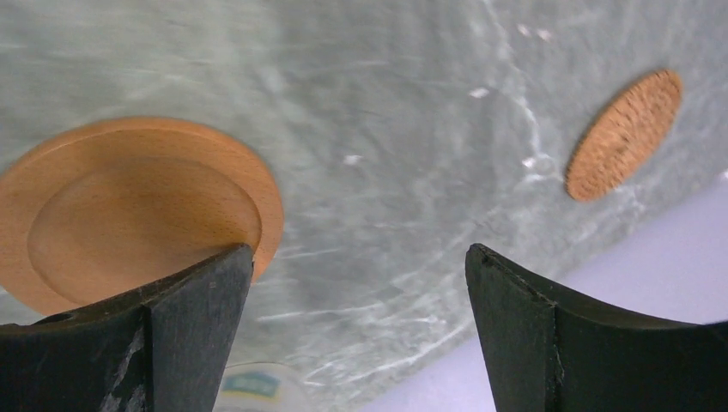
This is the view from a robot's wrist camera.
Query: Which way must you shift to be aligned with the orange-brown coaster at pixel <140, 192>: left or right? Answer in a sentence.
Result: The side of the gripper that the orange-brown coaster at pixel <140, 192> is on is the left.
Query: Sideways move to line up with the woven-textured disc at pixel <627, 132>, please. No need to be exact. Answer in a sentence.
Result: Centering the tool tip on the woven-textured disc at pixel <627, 132> calls for a sideways translation of 18 cm to the right.
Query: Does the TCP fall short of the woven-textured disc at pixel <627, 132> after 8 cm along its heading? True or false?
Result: true
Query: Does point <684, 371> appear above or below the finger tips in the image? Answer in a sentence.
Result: In the image, point <684, 371> is below the finger tips.
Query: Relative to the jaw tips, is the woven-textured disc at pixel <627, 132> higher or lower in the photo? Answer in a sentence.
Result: The woven-textured disc at pixel <627, 132> is higher in the photo.
